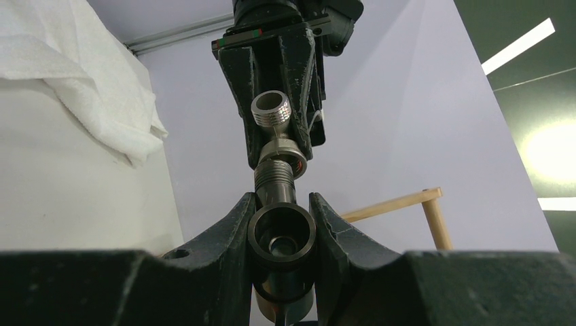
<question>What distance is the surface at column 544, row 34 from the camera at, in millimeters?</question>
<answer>roughly 1617 millimeters</answer>
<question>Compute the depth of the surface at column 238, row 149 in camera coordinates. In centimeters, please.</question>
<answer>roughly 81.4 centimeters</answer>
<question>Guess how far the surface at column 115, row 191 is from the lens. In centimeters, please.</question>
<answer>roughly 52.5 centimeters</answer>
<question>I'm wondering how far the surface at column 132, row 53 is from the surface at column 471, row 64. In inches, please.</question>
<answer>roughly 38.7 inches</answer>
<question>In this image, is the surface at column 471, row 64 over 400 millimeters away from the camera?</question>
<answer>yes</answer>
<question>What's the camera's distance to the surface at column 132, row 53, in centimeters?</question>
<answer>roughly 84.6 centimeters</answer>
